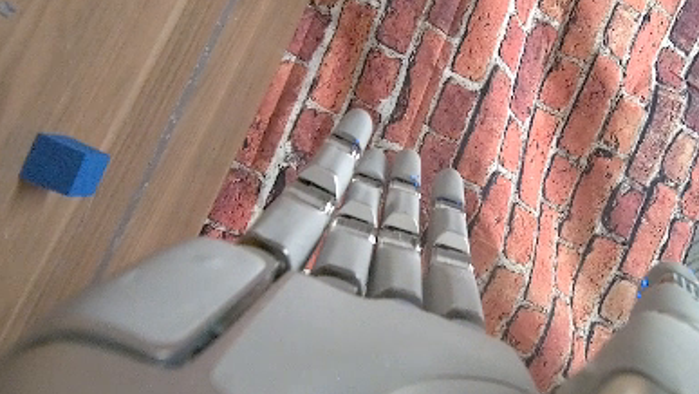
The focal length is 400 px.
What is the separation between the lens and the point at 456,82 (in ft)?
2.176

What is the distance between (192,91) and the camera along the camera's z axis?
425 millimetres

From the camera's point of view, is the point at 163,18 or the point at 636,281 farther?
the point at 636,281

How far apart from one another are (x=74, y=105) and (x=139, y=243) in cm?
21.4

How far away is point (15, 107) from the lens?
9.53 inches

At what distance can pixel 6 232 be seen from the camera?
0.276 meters

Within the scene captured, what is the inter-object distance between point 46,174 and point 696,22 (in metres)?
1.007

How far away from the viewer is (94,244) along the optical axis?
37.9 centimetres

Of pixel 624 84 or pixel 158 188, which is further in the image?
pixel 624 84

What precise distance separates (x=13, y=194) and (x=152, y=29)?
12.9 centimetres

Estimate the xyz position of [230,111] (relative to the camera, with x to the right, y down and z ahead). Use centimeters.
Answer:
(-14.4, -10.1, 55.9)

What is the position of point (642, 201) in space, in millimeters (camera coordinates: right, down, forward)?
(564, 8, 677)

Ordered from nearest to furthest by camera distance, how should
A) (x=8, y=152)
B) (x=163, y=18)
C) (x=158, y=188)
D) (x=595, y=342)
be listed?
1. (x=8, y=152)
2. (x=163, y=18)
3. (x=158, y=188)
4. (x=595, y=342)

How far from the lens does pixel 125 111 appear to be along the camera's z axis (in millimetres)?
334

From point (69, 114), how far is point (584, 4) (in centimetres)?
78.9

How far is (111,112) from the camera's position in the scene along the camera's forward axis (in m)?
0.319

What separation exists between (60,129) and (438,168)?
506mm

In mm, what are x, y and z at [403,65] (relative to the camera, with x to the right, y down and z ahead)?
(95, -204, 677)

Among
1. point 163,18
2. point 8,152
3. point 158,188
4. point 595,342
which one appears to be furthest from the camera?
point 595,342

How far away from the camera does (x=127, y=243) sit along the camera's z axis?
43.7 centimetres

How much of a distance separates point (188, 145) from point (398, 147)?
33.0cm

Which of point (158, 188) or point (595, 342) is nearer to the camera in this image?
point (158, 188)

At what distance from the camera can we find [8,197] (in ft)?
0.869
